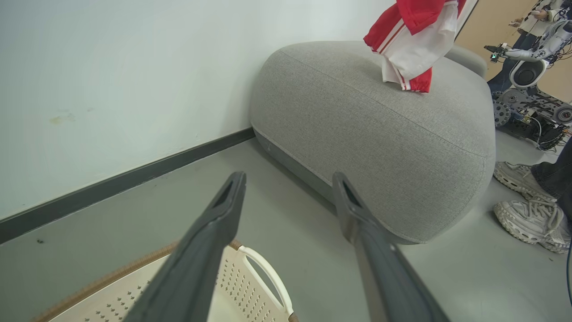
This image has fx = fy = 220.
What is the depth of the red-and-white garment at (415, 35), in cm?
38.8
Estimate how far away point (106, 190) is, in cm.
44.3
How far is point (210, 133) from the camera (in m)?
0.587
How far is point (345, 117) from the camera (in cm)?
42.7
